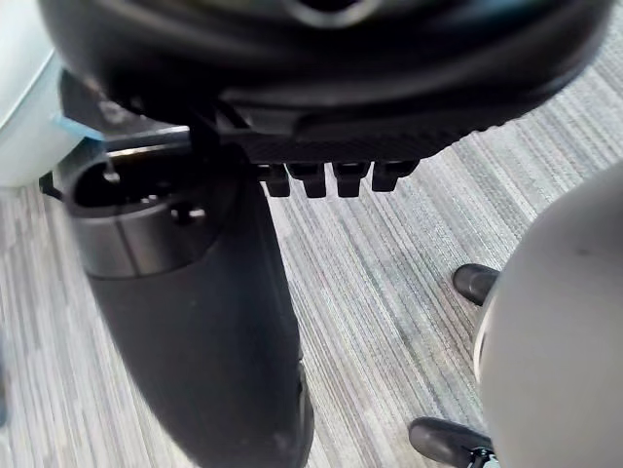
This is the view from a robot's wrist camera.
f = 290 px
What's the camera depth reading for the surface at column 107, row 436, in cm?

75.9 cm

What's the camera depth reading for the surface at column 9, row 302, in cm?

105.0 cm

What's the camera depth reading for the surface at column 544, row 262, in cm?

16.6 cm

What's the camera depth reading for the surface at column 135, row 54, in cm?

4.0 cm

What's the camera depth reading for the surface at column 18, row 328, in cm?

100.0 cm

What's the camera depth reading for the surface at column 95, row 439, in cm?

77.3 cm

